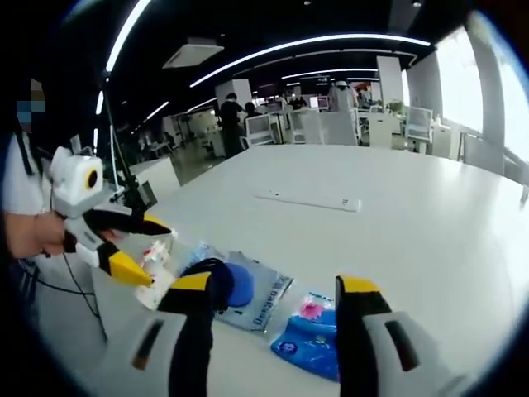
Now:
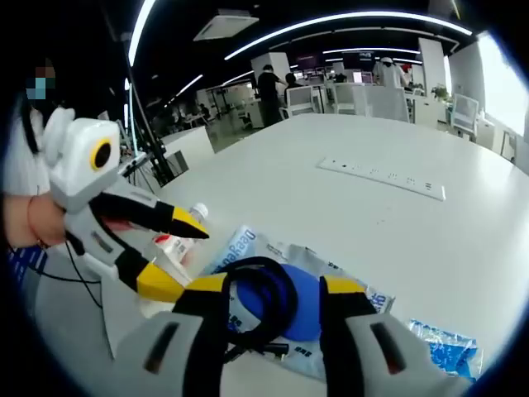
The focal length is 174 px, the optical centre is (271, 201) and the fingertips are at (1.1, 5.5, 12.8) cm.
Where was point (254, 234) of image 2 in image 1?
[208, 246]
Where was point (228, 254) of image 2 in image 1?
[192, 259]
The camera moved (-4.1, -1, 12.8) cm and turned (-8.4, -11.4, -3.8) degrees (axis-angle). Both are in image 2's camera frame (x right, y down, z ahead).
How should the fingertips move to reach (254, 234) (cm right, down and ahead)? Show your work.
In image 1: (208, 246)
Lens distortion: too large to triangulate
Depth: about 23.2 cm
Right of the camera = (x - centre x) * depth / focal length = (254 - 271) * 23.2 / 174 = -2.3 cm
Down from the camera = (y - centre y) * depth / focal length = (234 - 201) * 23.2 / 174 = 4.4 cm
From the fingertips = (right, down, depth) - fingertips = (-2.3, 4.4, 23.2) - (1.1, 5.5, 12.8) = (-3.4, -1.1, 10.4) cm
Between the fingers? no
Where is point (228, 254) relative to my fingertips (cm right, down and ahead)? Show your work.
In image 1: (192, 259)
Lens distortion: too large to triangulate
Depth: about 21.3 cm
Right of the camera: about -5.6 cm
Down from the camera: about 6.9 cm
From the fingertips = (right, down, depth) - fingertips = (-5.6, 6.9, 21.3) - (1.1, 5.5, 12.8) = (-6.7, 1.4, 8.5) cm
Between the fingers? no
